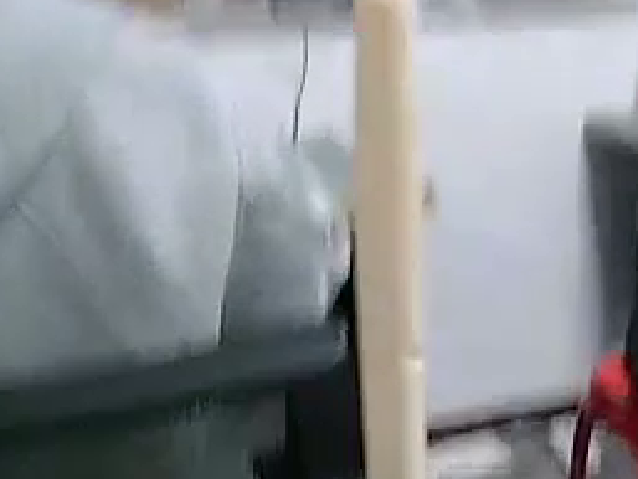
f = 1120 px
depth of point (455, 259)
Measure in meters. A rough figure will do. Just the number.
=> 2.1
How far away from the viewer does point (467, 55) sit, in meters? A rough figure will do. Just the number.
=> 2.0
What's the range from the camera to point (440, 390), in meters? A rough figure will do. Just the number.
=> 2.2
